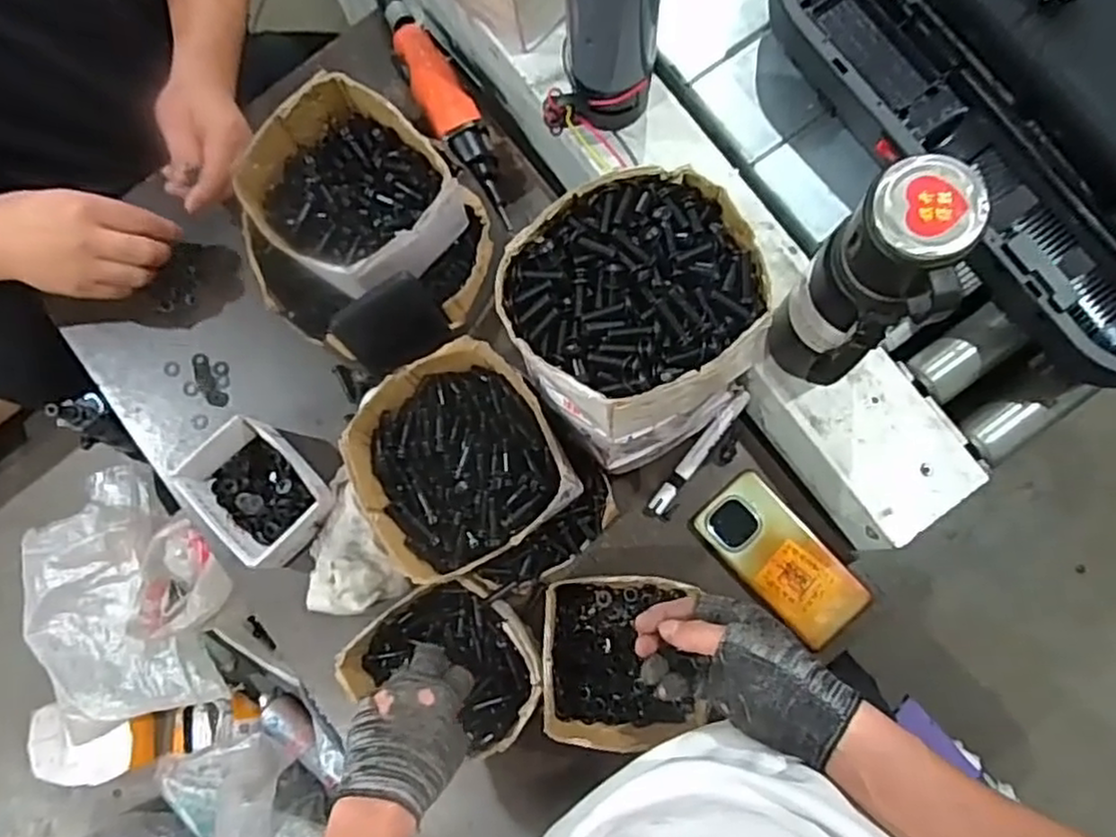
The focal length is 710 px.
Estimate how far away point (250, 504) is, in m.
0.633
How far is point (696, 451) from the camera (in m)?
0.659
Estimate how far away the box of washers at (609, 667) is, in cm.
62.7
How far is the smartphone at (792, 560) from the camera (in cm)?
65.7
